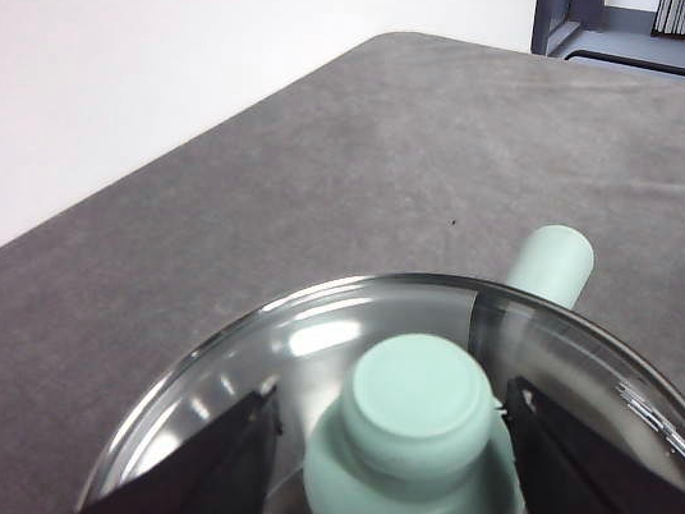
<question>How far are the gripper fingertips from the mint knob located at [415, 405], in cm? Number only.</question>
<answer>1.3</answer>
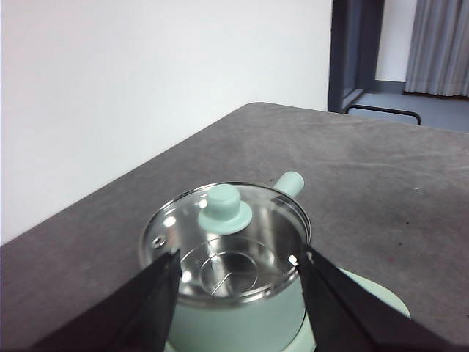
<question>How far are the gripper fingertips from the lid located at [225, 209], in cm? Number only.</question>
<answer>16.4</answer>
